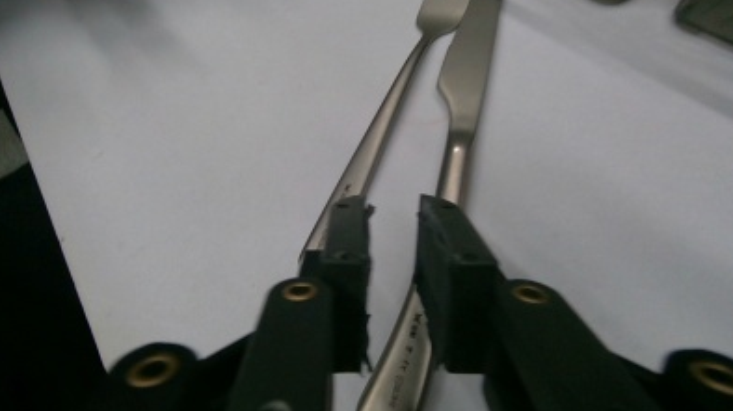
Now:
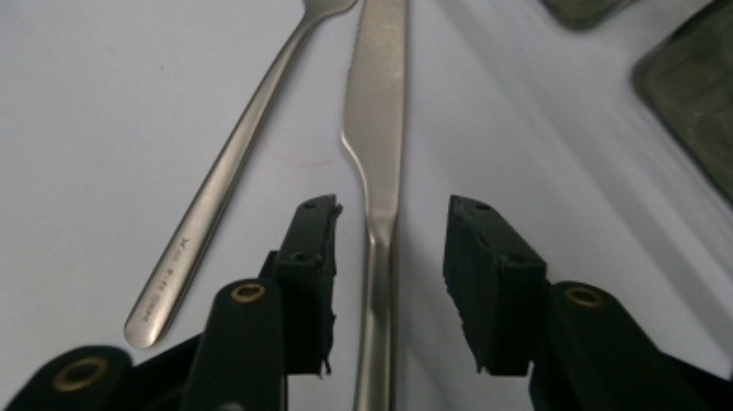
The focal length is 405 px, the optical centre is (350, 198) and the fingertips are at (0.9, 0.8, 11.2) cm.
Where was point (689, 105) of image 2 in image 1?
out of view
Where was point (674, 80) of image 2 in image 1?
[717, 11]
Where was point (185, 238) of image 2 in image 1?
[348, 184]
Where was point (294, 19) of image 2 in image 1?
[415, 41]
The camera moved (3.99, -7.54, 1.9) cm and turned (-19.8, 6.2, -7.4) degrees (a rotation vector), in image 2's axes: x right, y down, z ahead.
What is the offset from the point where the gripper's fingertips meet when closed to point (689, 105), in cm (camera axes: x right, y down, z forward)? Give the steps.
In image 1: out of view, so can't triangulate
Depth ≈ 12.1 cm
Right of the camera = (x - centre x) · depth / focal length = (689 - 350) · 12.1 / 405 = 10.1 cm
Down from the camera = (y - centre y) · depth / focal length = (105 - 198) · 12.1 / 405 = -2.8 cm
From the fingertips = (right, down, depth) - fingertips = (10.1, -2.8, 12.1) - (0.9, 0.8, 11.2) = (9.2, -3.6, 0.9) cm
If I closed now, would that point be between the fingertips? no
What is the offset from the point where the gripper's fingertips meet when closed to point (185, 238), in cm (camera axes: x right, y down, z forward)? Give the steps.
In image 1: (348, 184)
Lens distortion: small
Corrected for the turn = (348, 184) rotated by (19.8, -6.2, 7.4) degrees = (313, 33)
Parallax in y = 33 - 238 = -205 px
Pixels from centre = 33 - 198 = -165 px
Depth = (focal length · move down - pixels from centre · move ahead) / parallax = (405 · (-7.54) - (-165) · 1.9) / (-205) = (-3053.7 - (-313.5)) / (-205) = -2740.2 / (-205) = 13.4 cm
Right of the camera = (x - centre x) · depth / focal length = (185 - 350) · 13.4 / 405 = -5.5 cm
Down from the camera = (y - centre y) · depth / focal length = (238 - 198) · 13.4 / 405 = 1.3 cm
From the fingertips = (right, down, depth) - fingertips = (-5.5, 1.3, 13.4) - (0.9, 0.8, 11.2) = (-6.4, 0.5, 2.2) cm
If I closed now, would that point be between the fingertips? no
